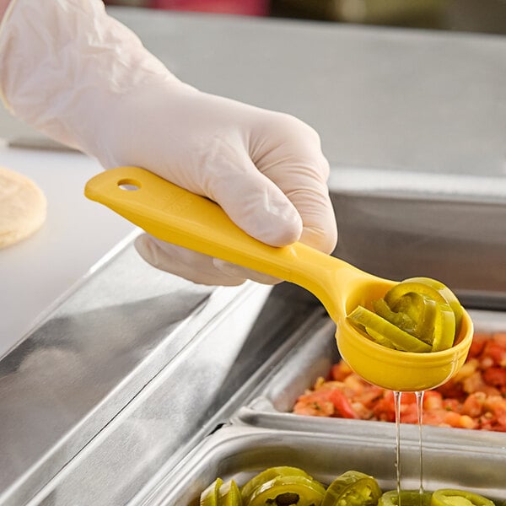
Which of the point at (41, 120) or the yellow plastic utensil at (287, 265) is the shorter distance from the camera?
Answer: The yellow plastic utensil at (287, 265)
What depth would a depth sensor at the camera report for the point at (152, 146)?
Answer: 77.5 centimetres
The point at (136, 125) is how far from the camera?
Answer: 78.7 centimetres
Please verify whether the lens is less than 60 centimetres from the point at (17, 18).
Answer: No
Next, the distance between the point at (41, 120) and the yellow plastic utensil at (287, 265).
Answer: 22.0 centimetres
